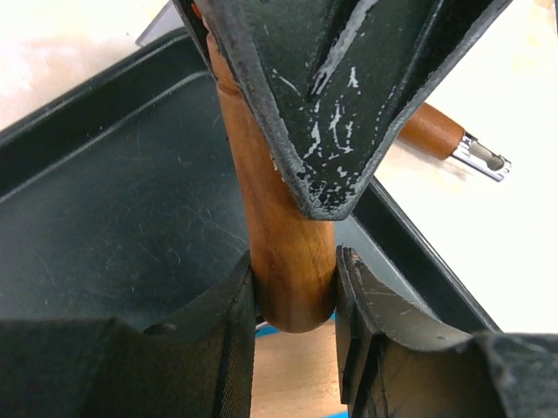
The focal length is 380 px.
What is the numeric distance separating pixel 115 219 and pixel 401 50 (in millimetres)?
173

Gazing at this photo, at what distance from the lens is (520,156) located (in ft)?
0.81

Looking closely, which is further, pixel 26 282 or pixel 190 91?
pixel 190 91

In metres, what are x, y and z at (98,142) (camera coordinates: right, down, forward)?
(-0.096, -0.036, 0.206)

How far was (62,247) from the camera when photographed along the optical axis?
19.4 cm

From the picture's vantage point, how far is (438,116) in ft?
0.69

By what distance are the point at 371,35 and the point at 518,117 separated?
240 millimetres

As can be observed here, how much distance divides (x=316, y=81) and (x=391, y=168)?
0.17 m

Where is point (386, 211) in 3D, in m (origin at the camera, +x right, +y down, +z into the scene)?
(0.059, 0.001, 0.204)

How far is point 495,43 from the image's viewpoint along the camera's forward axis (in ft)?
0.85

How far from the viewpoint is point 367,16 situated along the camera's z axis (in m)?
0.06

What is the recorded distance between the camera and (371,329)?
0.271 feet

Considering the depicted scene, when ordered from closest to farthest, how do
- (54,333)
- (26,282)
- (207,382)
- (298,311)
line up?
1. (54,333)
2. (207,382)
3. (298,311)
4. (26,282)

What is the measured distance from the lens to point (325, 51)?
64 millimetres

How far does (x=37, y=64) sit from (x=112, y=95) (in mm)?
51

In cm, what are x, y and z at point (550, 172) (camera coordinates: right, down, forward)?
(18.8, -2.5, 24.7)

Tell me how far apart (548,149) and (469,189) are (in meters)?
0.07

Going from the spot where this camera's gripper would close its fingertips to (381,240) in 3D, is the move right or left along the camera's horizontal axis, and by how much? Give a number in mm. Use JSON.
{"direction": "right", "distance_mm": 51}

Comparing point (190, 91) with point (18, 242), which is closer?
point (18, 242)

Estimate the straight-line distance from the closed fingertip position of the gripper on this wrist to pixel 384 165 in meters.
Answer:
0.11

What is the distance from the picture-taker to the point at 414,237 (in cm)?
20.0

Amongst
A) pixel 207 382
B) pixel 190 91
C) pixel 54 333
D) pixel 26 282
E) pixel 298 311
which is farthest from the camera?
pixel 190 91

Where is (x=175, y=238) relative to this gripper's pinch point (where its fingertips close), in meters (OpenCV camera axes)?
(-0.064, -0.004, 0.054)

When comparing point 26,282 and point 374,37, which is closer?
point 374,37

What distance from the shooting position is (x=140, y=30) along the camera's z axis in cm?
22.0

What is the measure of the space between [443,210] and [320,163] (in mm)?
177

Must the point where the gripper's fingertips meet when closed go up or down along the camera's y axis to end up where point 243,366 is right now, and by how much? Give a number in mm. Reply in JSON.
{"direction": "down", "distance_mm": 26}
